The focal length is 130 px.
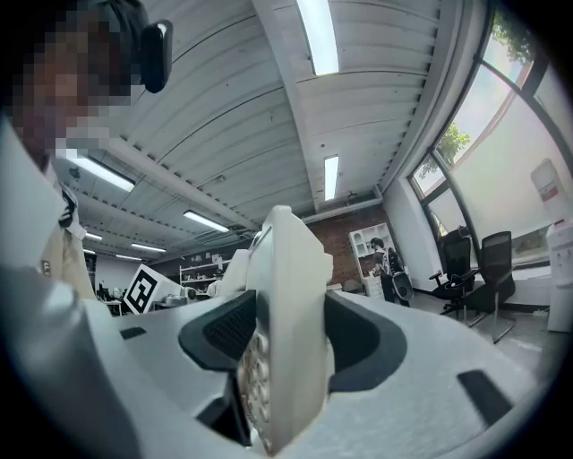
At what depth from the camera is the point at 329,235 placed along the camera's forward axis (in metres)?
3.686

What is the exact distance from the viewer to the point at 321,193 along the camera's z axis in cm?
309.4

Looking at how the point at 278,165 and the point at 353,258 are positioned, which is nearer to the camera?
the point at 278,165

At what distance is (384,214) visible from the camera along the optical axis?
3.399 meters

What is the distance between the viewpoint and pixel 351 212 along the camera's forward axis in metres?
3.697

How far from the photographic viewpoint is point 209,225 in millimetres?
2643

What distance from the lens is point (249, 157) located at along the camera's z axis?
177.8 cm

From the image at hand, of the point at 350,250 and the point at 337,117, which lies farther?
the point at 350,250

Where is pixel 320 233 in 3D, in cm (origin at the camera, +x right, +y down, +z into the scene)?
(94.3, 22.6, 375.9)

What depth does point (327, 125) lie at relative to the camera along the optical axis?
1486 millimetres

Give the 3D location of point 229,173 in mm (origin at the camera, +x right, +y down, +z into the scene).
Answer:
(-931, -835, 1982)

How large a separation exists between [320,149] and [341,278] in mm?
3045

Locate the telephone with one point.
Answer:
(284,323)

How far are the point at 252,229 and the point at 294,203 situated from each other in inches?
58.64

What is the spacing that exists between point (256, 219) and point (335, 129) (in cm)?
298.8

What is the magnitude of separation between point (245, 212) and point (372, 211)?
3556 mm

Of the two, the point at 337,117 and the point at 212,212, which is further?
the point at 212,212

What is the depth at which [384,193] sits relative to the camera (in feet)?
10.567
